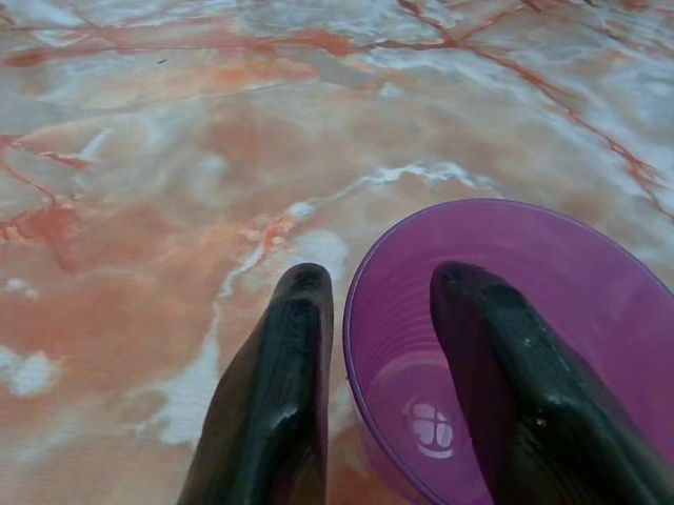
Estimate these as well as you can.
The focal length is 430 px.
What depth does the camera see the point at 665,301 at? approx. 10.9 centimeters
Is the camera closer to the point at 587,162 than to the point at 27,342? no
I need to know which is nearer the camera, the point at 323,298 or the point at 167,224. the point at 323,298
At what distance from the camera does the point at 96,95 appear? approx. 28.2 centimeters
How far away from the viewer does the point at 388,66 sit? approx. 33.3 centimeters
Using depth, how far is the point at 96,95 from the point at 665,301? approx. 32.1 centimeters
